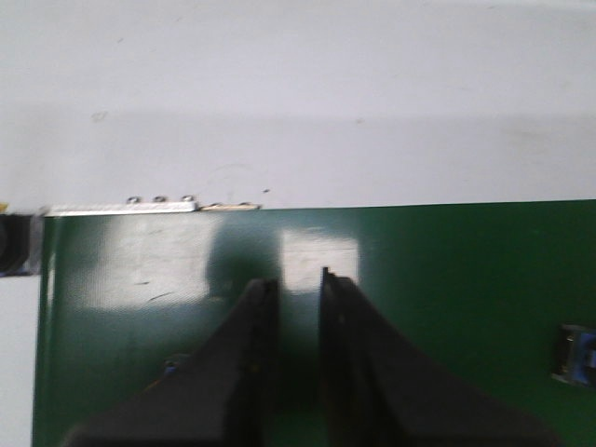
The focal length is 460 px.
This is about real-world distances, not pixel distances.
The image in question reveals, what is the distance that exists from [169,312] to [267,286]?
13.7 centimetres

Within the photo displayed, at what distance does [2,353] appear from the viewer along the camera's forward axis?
0.284 m

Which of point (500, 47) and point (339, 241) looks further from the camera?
point (500, 47)

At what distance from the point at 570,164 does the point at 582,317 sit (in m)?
0.132

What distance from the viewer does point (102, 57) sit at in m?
0.315

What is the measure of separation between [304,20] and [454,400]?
1.031ft

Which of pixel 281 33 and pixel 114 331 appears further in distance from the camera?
pixel 281 33

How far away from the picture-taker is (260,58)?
32.7 centimetres

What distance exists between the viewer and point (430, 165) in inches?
12.84

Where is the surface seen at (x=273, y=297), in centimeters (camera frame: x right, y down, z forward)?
(-0.6, 2.3, 11.2)

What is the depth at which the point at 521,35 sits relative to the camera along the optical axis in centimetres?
34.9

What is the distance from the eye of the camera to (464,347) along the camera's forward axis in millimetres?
242

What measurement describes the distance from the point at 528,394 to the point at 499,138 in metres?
0.176

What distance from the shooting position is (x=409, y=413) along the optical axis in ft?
0.197

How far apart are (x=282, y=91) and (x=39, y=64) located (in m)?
0.164

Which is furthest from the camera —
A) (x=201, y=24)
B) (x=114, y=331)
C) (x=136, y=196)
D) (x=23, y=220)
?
(x=201, y=24)

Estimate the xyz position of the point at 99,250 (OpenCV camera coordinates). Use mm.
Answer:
(-101, 24, 232)

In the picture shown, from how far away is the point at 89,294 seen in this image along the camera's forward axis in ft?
0.750

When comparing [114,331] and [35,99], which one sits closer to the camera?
[114,331]

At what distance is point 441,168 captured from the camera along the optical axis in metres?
0.326

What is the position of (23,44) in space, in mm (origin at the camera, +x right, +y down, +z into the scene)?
(-186, -107, 311)

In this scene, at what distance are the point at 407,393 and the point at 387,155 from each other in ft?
0.888

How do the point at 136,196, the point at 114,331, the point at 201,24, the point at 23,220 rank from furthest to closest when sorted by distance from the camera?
the point at 201,24, the point at 136,196, the point at 23,220, the point at 114,331
